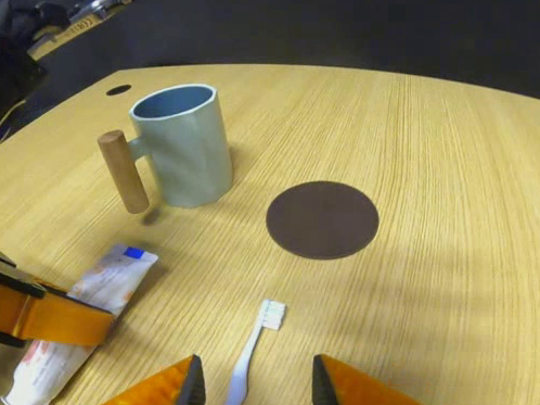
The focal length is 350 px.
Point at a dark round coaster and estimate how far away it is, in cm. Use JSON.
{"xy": [323, 216], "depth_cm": 29.7}
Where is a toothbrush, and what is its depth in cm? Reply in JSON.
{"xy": [271, 311], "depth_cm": 22.8}
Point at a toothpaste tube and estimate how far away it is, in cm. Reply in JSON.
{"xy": [106, 283], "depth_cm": 23.5}
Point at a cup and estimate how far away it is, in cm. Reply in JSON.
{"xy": [179, 124], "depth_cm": 26.7}
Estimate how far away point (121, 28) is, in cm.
66.7
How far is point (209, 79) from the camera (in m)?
0.610
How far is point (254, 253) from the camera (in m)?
0.276
